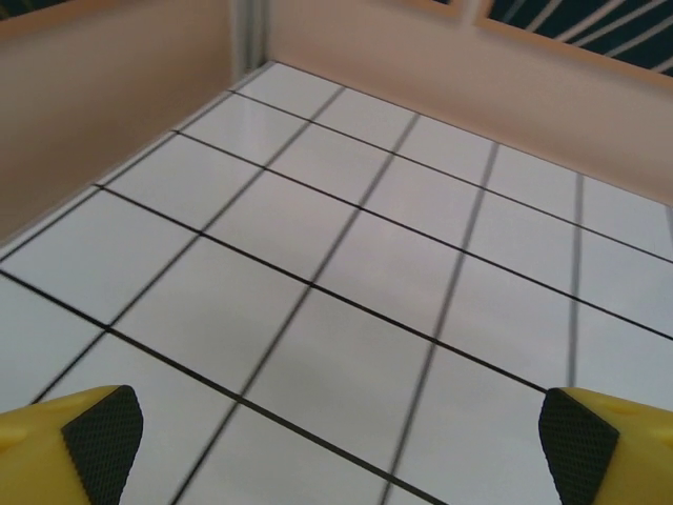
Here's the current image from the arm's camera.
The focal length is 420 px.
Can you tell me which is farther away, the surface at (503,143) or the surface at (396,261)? the surface at (503,143)
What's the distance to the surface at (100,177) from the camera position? 36.3 cm
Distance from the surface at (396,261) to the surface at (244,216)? 13.4 cm
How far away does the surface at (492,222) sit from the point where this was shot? 39.5 cm
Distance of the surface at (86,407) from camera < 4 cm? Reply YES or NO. NO
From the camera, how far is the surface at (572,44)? 42.3 cm
